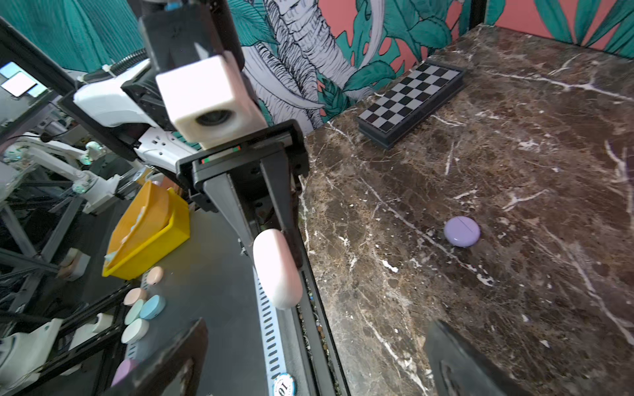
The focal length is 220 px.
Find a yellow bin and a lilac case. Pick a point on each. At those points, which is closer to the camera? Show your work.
Yellow bin: at (147, 225), depth ≈ 58.7 cm
Lilac case: at (462, 230), depth ≈ 36.1 cm
Comparison: 36.1 < 58.7
Closer: lilac case
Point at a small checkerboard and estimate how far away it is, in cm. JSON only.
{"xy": [411, 99], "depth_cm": 54.3}
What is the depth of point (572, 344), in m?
0.265
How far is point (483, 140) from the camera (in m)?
0.450
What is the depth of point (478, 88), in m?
0.526
